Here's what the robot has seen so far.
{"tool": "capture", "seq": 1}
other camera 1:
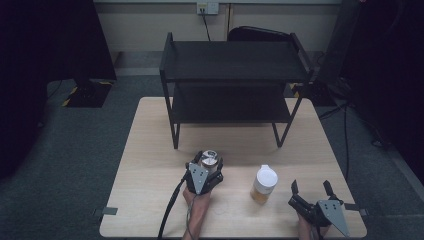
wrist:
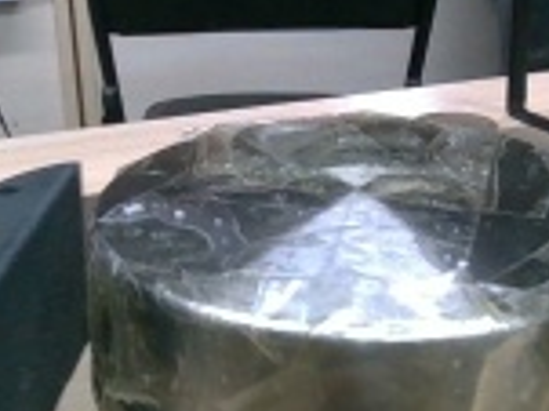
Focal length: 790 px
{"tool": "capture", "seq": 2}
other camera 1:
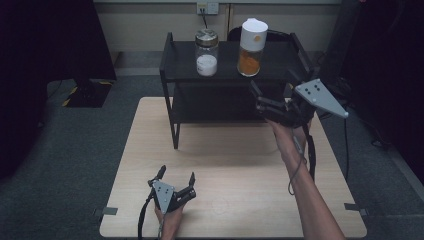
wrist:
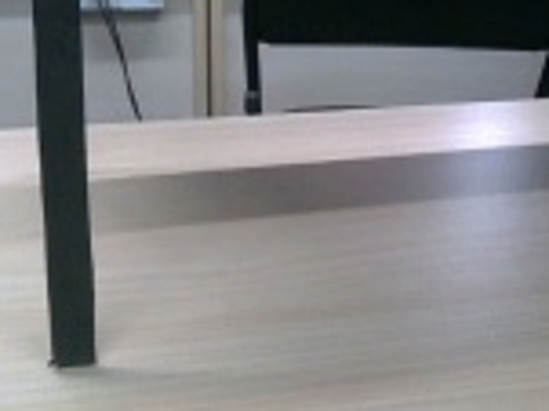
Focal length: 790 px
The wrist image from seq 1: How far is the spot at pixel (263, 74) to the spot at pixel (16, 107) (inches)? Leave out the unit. 18
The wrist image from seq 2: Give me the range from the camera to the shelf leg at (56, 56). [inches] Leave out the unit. 9
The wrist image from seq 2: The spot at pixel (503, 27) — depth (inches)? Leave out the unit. 41
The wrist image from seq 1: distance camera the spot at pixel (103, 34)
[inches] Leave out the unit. 39
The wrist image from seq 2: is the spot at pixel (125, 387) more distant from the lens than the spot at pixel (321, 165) No.
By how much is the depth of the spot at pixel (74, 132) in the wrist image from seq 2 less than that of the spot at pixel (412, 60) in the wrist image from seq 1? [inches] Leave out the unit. 33
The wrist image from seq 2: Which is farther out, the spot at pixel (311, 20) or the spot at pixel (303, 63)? spot at pixel (303, 63)
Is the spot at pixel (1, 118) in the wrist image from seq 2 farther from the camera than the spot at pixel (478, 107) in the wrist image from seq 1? Yes.
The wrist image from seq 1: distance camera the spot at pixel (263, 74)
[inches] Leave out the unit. 60
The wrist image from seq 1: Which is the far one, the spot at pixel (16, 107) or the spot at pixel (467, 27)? spot at pixel (467, 27)
